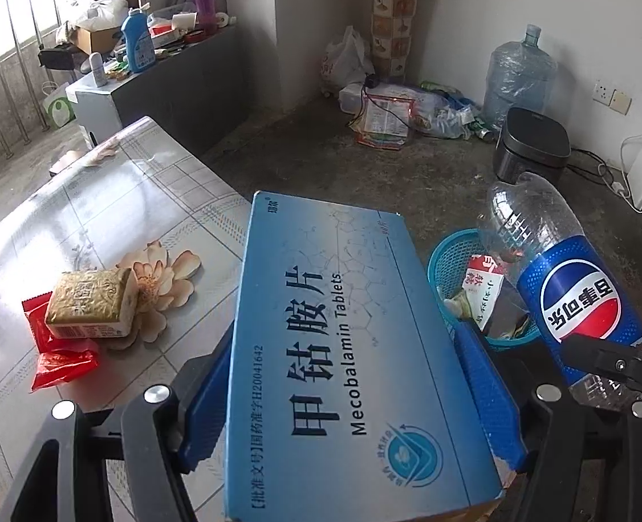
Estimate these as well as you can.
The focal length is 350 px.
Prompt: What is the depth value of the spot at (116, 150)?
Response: 15.5 inches

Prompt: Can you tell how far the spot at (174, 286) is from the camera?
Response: 10.5 inches

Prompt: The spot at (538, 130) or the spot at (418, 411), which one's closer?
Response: The spot at (418, 411)

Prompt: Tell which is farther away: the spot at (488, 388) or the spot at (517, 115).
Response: The spot at (517, 115)

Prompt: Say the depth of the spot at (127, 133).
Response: 16.2 inches

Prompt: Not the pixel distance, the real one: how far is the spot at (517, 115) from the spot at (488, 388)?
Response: 46.7 inches

